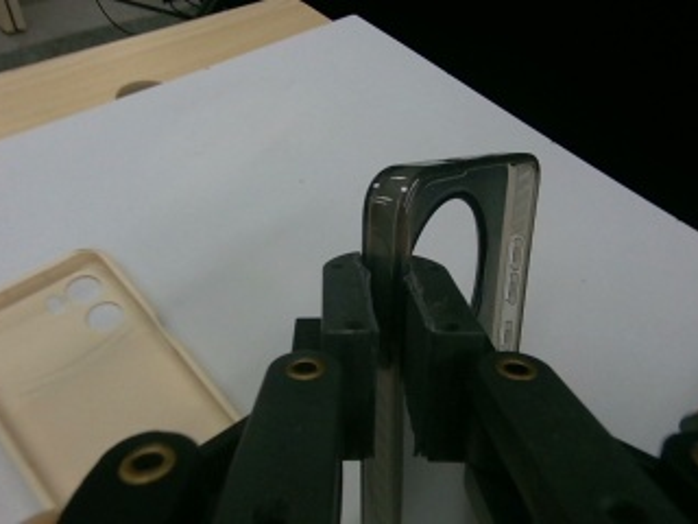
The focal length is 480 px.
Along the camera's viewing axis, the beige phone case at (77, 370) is 226 mm out.
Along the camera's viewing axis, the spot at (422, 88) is 447 mm out.
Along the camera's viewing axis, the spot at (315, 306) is 280 mm out.
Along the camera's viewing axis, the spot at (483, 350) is 76 mm out.
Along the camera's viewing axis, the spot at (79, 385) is 223 mm out.
